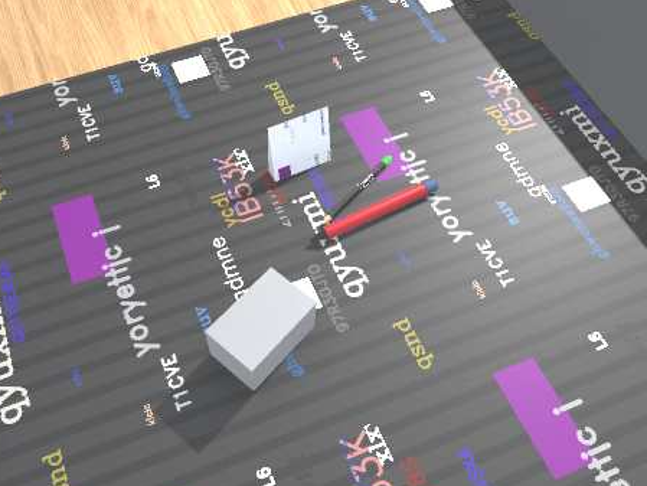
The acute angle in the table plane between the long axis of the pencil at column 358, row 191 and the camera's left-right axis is 51°.
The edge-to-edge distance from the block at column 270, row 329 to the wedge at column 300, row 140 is 128 mm.
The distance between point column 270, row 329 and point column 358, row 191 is 195 mm.
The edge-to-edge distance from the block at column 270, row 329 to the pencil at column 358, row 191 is 85 mm.
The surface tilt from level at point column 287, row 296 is 0°.
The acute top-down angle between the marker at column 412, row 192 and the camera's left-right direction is 30°.
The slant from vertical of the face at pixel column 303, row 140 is 14°.
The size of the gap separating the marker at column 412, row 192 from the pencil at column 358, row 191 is 5 mm.
